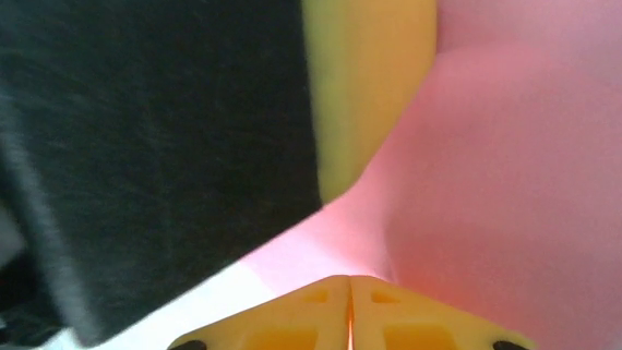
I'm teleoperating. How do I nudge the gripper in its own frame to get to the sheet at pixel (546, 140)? right by 3.4 centimetres / up by 3.9 centimetres / back by 0.1 centimetres
